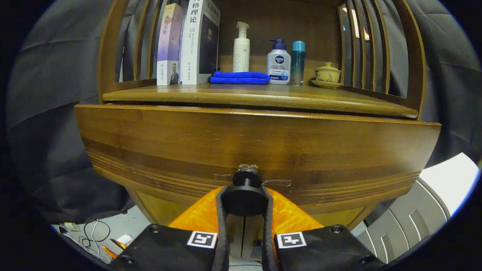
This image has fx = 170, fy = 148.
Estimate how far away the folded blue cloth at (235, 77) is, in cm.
38.8
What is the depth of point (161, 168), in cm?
18.6
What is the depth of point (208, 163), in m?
0.177
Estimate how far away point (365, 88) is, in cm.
34.1
